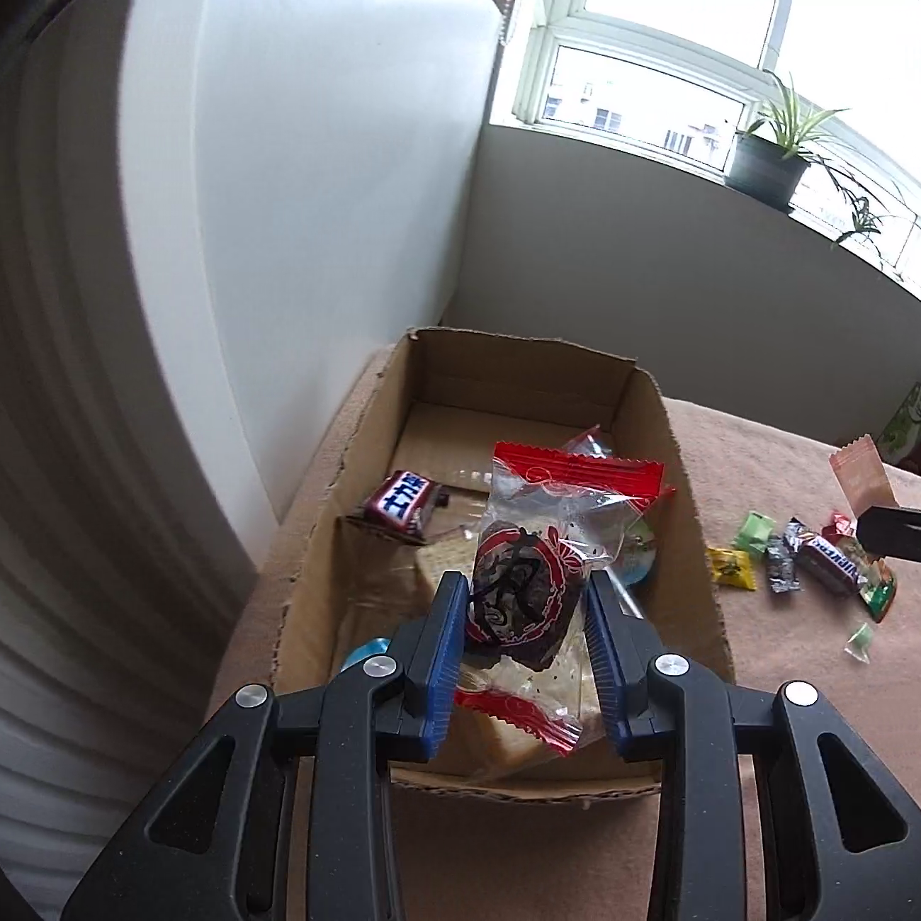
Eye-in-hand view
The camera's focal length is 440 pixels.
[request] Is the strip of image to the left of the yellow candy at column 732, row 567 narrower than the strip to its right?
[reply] no
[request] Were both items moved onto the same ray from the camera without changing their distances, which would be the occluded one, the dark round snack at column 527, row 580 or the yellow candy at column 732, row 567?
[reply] the yellow candy
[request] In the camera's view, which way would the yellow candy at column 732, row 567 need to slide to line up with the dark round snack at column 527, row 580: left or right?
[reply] left
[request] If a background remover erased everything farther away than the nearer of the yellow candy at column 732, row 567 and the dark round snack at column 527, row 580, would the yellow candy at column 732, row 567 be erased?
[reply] yes
